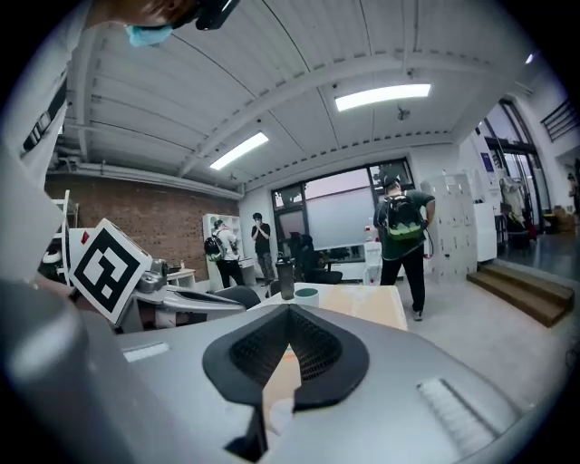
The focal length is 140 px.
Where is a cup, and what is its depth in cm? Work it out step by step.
Pixel: (306, 297)
Edges: (294, 297), (318, 297)
Size in the image = 318 - 294 = 24 px
True size ≈ 7.1 cm
Depth = focal length · true size / size in the image = 140 · 7.1 / 24 = 41.4 cm
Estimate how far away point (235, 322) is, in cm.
8.4
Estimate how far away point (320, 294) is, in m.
0.667
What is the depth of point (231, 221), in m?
3.433
